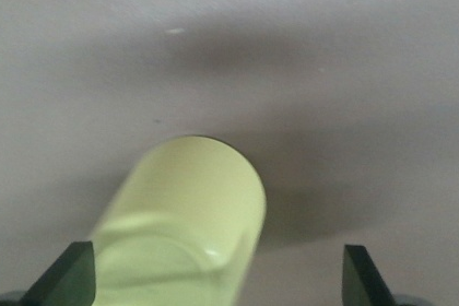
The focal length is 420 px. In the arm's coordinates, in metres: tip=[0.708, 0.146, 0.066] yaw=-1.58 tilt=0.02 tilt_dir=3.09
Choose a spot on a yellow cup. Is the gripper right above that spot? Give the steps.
Yellow cup: pixel (176, 235)
Spot straight below the gripper: (222, 253)
Error right in the image ≈ -0.015 m
Error up in the image ≈ 0.017 m
Image right, in the arm's axes = (cos(yaw), sin(yaw)) = (cos(-1.58), sin(-1.58)) = (-0.009, -1.000)
Image up, in the arm's axes = (-sin(yaw), cos(yaw)) = (1.000, -0.009)
Move = error right × image right + error up × image up = -0.015 × (-0.009, -1.000) + 0.017 × (1.000, -0.009) = (0.017, 0.015) m
Goal = tip + move = (0.708, 0.146) + (0.017, 0.015) = (0.725, 0.161) m
Length of the move = √(0.017² + 0.015²) = 0.023 m
Lined up (within 0.02 m)? 0.023 ≥ 0.02, so no
